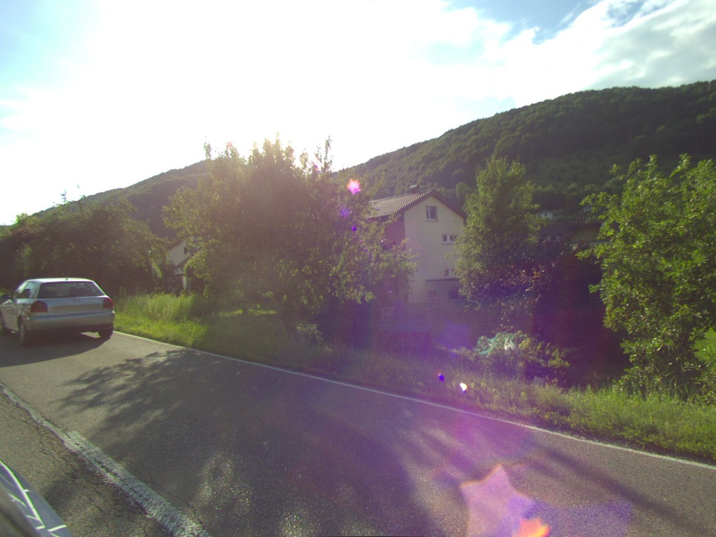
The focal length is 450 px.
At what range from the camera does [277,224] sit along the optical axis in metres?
10.9

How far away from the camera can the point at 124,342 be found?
30.5ft

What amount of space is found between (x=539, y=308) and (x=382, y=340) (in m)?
6.76

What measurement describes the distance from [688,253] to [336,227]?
29.4ft

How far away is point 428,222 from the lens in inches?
1312

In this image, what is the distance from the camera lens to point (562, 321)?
14.4 m

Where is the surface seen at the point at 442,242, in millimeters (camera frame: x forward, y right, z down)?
(34633, 6631, -1938)

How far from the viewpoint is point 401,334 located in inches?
637

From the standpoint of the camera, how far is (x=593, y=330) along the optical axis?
572 inches

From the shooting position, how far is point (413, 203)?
3157 cm

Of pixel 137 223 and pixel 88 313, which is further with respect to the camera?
pixel 137 223

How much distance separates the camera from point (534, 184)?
65.0ft

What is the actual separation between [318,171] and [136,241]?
74.7 ft

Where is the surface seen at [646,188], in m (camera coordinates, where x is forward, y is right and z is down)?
(6.55, 4.34, -1.17)

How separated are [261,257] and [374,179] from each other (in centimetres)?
436

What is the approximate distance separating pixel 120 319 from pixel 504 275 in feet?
43.8

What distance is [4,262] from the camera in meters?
46.9

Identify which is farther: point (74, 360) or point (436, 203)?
point (436, 203)

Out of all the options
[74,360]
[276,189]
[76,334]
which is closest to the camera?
[74,360]

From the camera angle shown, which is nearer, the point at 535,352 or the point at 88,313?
the point at 88,313

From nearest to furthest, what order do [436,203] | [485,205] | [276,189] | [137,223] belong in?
[276,189] → [485,205] → [137,223] → [436,203]

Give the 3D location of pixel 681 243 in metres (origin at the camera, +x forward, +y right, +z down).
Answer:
(6.69, 5.00, -0.38)

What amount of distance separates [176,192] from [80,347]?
5.09m
